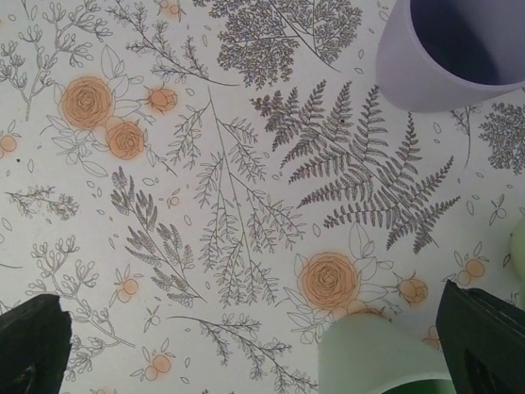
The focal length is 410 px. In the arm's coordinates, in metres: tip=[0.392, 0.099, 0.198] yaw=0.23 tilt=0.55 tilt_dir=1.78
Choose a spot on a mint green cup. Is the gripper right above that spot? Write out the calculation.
Mint green cup: pixel (379, 356)
Going straight down, the gripper lands at: (261, 248)
Offset right in the image: about 0.053 m
Offset up in the image: about -0.041 m
Image right, in the arm's axes = (cos(yaw), sin(yaw)) = (cos(0.23), sin(0.23)) = (0.974, 0.228)
Image up, in the arm's axes = (-sin(yaw), cos(yaw)) = (-0.228, 0.974)
Move = offset right * image right + offset up * image up = 0.053 * (0.974, 0.228) + (-0.041) * (-0.228, 0.974) = (0.061, -0.028) m
New position = tip + move = (0.392, 0.099) + (0.061, -0.028) = (0.453, 0.071) m
Distance to move = sqrt(0.061^2 + (-0.028)^2) = 0.067 m
Lined up (within 0.02 m)? 0.067 >= 0.02, so no
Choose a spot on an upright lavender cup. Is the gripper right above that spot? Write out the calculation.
Upright lavender cup: pixel (483, 18)
Going straight down, the gripper lands at: (261, 248)
Offset right in the image: about 0.129 m
Offset up in the image: about 0.136 m
Image right, in the arm's axes = (cos(yaw), sin(yaw)) = (cos(0.23), sin(0.23)) = (0.974, 0.228)
Image up, in the arm's axes = (-sin(yaw), cos(yaw)) = (-0.228, 0.974)
Move = offset right * image right + offset up * image up = 0.129 * (0.974, 0.228) + 0.136 * (-0.228, 0.974) = (0.095, 0.162) m
New position = tip + move = (0.392, 0.099) + (0.095, 0.162) = (0.487, 0.261) m
Distance to move = sqrt(0.095^2 + 0.162^2) = 0.188 m
Lined up (within 0.02 m)? 0.188 >= 0.02, so no
